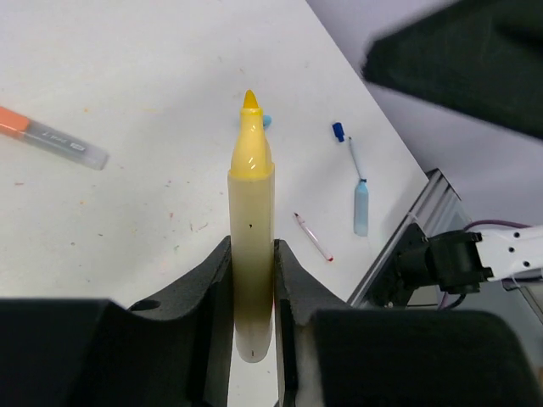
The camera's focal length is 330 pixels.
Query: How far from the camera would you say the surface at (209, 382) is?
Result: about 6.9 centimeters
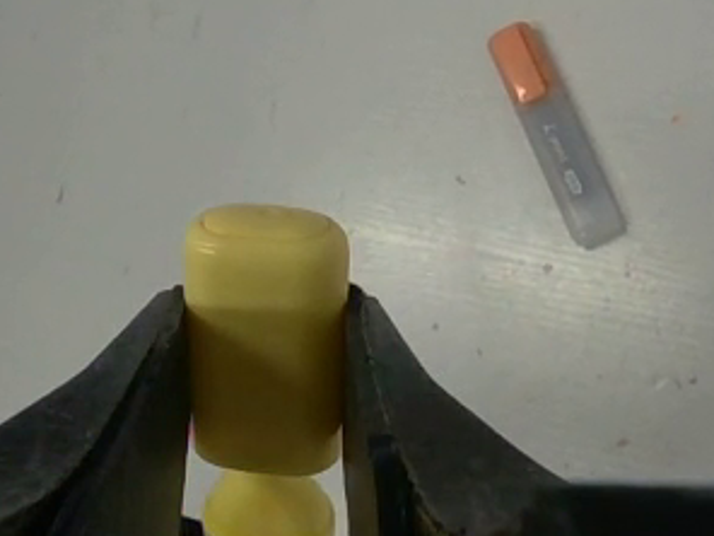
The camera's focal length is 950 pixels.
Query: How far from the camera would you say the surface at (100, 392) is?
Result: about 10.1 centimeters
